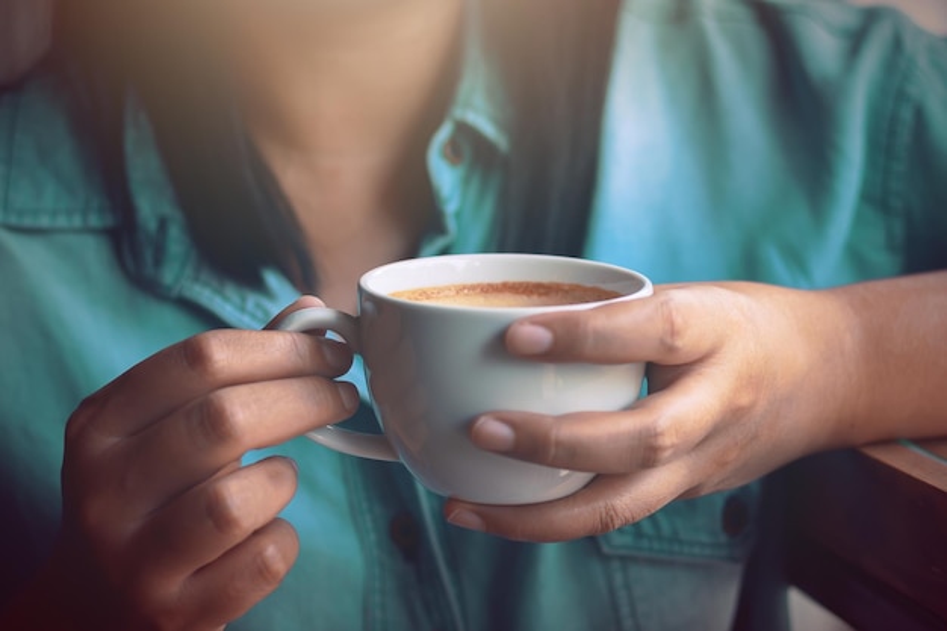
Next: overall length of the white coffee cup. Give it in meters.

0.111 m

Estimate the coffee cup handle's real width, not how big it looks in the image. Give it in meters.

0.033 m

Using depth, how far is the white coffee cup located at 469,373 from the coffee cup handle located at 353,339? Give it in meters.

0.051 m

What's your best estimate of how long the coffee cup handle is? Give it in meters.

0.052 m

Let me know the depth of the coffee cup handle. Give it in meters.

0.339 m

